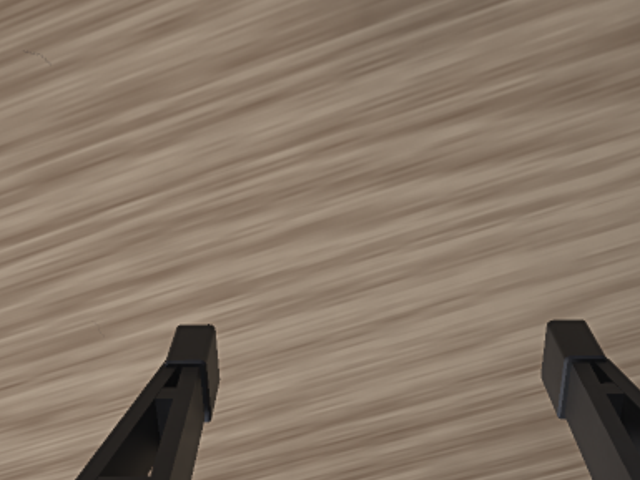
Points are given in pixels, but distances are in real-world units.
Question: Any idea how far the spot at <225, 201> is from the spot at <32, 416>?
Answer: 0.102 metres.

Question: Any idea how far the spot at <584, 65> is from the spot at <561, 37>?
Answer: 0.010 metres.

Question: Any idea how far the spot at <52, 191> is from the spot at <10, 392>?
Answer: 0.074 metres.

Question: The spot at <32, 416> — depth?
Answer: 0.261 metres.

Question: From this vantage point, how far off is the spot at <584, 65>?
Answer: 0.206 metres.

